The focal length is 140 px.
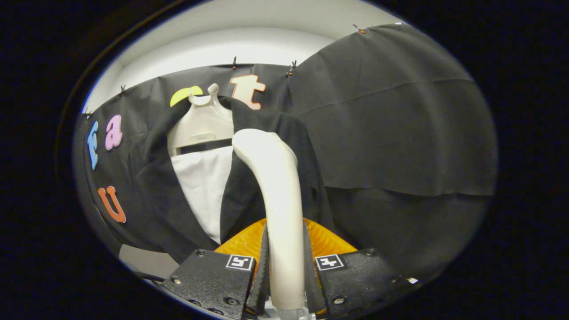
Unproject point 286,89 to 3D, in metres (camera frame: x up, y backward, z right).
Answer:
(0.537, -0.796, -0.013)

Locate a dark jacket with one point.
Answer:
(151, 178)

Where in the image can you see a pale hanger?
[200, 125]

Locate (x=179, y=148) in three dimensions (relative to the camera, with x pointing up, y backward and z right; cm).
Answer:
(3.0, -19.7, -19.1)

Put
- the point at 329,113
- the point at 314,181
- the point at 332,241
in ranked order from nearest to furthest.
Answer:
the point at 332,241
the point at 314,181
the point at 329,113

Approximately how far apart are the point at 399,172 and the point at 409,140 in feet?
0.360

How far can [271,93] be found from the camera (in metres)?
0.758

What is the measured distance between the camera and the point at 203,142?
0.210 m

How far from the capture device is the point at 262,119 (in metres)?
0.241

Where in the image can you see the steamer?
(278,186)

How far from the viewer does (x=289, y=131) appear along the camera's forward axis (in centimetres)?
25.6

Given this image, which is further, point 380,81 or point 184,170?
point 380,81

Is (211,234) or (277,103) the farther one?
(277,103)

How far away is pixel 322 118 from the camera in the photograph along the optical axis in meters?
0.580

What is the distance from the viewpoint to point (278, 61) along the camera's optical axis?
728 millimetres

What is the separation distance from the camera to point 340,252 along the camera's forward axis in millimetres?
74

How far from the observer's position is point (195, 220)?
0.577 feet

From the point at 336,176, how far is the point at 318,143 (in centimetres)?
19.0

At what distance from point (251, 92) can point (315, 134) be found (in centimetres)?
44.2

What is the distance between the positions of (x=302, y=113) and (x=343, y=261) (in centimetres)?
75.5
